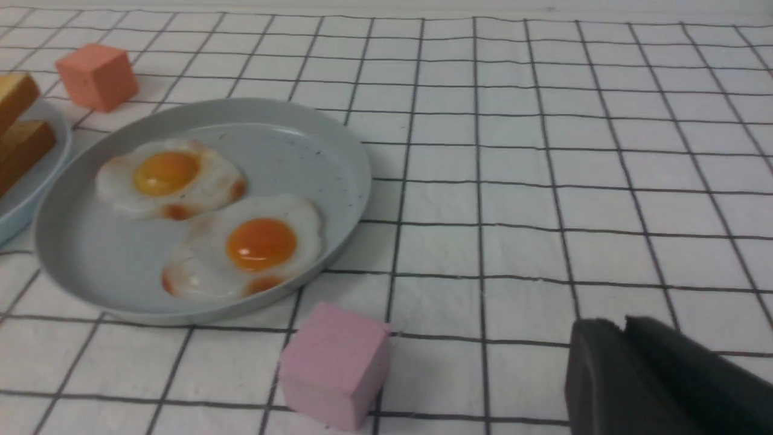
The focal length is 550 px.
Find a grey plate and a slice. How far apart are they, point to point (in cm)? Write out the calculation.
Grey plate: at (299, 156), depth ≈ 36.8 cm
Slice: at (28, 141), depth ≈ 35.4 cm
Offset in the image plane ≈ 17.2 cm
Depth offset = 36.8 - 35.4 = 1.4 cm
Distance = √(offset in the image plane² + depth offset²) = √(17.2² + 1.4²) = 17.3 cm
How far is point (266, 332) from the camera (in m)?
0.270
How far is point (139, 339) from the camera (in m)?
0.267
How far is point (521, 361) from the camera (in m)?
0.256
